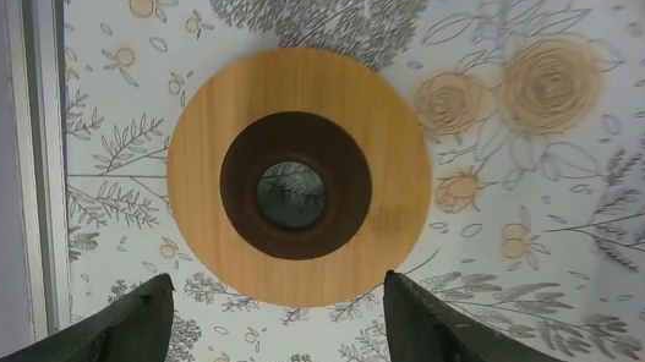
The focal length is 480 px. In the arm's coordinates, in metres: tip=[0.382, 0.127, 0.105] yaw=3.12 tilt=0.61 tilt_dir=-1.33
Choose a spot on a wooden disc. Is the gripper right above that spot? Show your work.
Wooden disc: pixel (316, 82)
Going straight down, the gripper lands at: (304, 230)
Gap right in the image ≈ 0.004 m
Gap up in the image ≈ 0.062 m
Image right, in the arm's axes = (cos(yaw), sin(yaw)) = (cos(3.12), sin(3.12)) = (-1.000, 0.022)
Image up, in the arm's axes = (-sin(yaw), cos(yaw)) = (-0.022, -1.000)
Move = gap right × image right + gap up × image up = 0.004 × (-1.000, 0.022) + 0.062 × (-0.022, -1.000) = (-0.005, -0.062) m
Target = tip + move = (0.382, 0.127) + (-0.005, -0.062) = (0.377, 0.065) m
Distance to move = √((-0.005)² + (-0.062)²) = 0.062 m
Lined up (within 0.02 m)? 0.062 ≥ 0.02, so no
